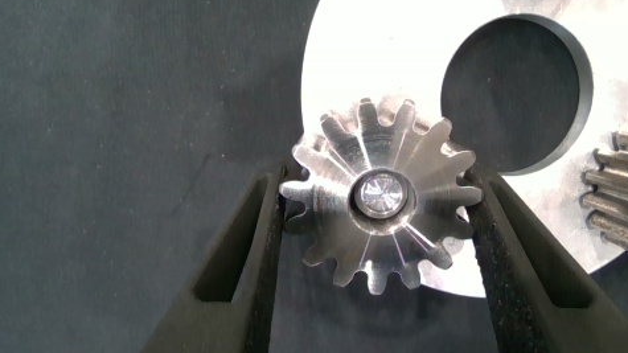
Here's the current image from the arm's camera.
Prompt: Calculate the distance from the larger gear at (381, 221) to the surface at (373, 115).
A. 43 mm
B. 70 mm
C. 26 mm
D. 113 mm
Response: C

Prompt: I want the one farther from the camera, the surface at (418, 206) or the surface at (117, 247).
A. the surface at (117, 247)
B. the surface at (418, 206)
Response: A

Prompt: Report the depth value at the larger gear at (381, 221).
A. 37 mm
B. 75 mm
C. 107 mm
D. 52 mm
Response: C

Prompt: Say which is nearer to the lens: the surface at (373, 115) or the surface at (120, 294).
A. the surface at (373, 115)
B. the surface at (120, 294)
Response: A

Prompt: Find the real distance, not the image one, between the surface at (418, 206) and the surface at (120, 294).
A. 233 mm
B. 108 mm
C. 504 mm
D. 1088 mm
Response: B

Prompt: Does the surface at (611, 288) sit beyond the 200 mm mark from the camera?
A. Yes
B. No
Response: B

